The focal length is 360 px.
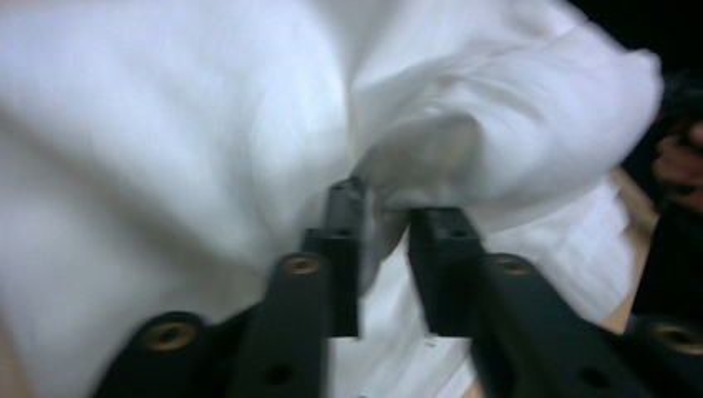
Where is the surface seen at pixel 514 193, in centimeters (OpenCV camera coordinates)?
(6.7, -0.3, 14.8)

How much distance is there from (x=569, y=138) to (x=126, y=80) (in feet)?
0.670

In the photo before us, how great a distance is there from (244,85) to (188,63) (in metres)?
0.030

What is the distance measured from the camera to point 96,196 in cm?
16.1

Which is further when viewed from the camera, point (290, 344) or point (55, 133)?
point (55, 133)

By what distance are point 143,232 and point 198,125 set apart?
0.193ft

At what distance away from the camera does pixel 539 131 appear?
0.136 m

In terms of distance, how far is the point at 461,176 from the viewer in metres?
0.125

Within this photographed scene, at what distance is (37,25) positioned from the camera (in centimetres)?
16.0

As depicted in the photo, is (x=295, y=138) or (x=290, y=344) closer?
(x=290, y=344)

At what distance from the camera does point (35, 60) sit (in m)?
0.153

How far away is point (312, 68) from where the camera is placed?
217 millimetres

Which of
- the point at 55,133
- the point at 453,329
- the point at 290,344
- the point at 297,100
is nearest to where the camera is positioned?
the point at 290,344

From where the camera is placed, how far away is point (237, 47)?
0.202 m

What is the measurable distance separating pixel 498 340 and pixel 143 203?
161 mm

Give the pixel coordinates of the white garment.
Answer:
[206,125]

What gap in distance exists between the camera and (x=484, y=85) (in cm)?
14.3

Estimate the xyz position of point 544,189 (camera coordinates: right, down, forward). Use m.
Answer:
(0.087, -0.004, 0.162)
